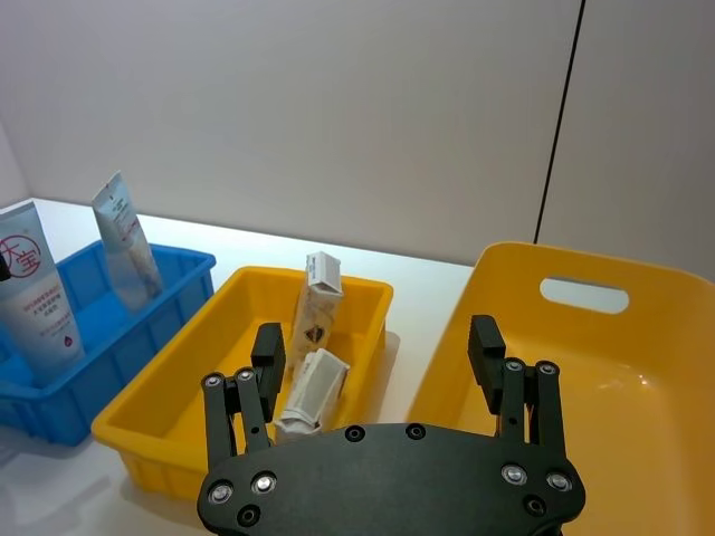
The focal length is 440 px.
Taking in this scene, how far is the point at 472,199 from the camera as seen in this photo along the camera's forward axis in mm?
587

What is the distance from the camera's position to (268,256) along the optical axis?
666mm

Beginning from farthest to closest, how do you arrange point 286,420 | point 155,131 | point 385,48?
point 155,131
point 385,48
point 286,420

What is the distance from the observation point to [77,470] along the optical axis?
0.360m

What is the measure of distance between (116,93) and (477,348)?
712mm

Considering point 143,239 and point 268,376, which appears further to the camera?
point 143,239

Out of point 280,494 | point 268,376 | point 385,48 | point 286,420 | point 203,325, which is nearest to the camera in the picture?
point 280,494

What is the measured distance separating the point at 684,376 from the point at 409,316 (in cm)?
27.6

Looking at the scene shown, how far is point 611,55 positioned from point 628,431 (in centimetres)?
36.4

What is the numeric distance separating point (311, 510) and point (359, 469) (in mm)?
15

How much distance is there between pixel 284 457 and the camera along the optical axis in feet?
0.379

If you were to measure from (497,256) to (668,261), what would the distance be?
264 mm

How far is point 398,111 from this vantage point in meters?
0.551

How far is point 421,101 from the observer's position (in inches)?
21.03

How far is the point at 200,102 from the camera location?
2.091 feet

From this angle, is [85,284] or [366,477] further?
[85,284]

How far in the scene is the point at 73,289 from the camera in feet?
1.728

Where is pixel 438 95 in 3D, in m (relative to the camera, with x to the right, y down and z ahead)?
(0.095, -0.206, 0.523)

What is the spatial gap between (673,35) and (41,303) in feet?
2.072

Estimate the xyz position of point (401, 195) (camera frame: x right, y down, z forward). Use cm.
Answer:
(6.0, -10.0, 61.8)

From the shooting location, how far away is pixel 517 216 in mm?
580

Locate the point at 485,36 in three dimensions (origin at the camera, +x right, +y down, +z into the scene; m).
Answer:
(0.137, -0.250, 0.472)

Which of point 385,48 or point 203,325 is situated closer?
point 203,325
